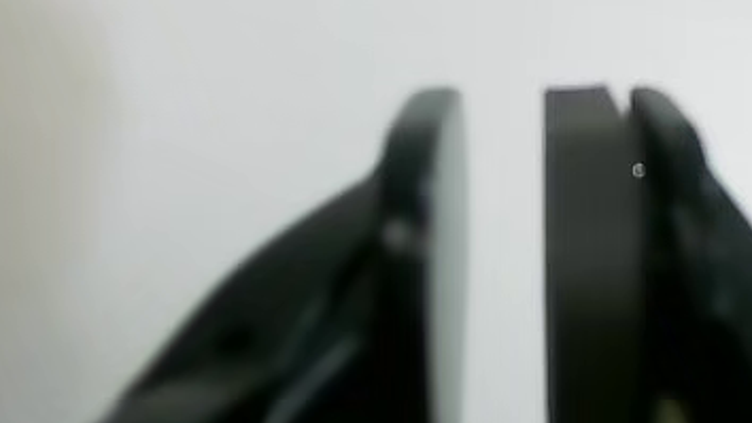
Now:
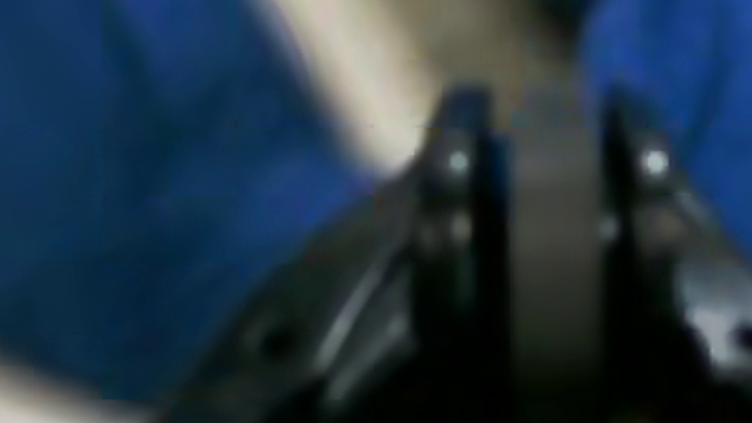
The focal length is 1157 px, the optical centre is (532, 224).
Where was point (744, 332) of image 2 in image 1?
on the gripper
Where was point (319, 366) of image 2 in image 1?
on the gripper
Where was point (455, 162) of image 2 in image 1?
on the gripper
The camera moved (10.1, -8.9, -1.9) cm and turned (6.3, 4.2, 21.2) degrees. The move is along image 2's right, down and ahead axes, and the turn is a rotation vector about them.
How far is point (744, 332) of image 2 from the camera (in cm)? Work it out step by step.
In image 1: it moves with the camera, so can't triangulate
Depth by eye: about 8.5 cm
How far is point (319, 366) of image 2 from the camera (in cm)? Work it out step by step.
In image 1: it moves with the camera, so can't triangulate
Depth by eye: about 8.2 cm
